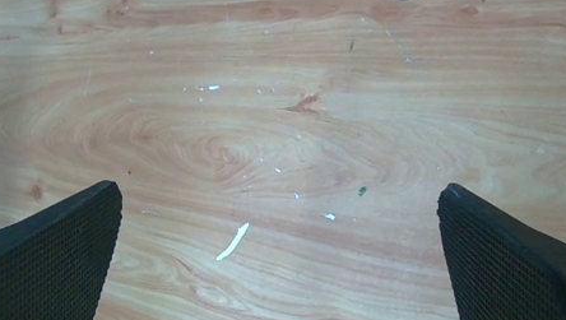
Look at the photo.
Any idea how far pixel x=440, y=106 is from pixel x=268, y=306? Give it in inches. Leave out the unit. 6.3
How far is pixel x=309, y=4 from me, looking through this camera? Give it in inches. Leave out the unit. 13.7
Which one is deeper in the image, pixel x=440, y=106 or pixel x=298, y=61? pixel x=298, y=61
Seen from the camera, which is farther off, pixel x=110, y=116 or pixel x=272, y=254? pixel x=110, y=116
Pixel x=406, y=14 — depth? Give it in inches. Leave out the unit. 12.3
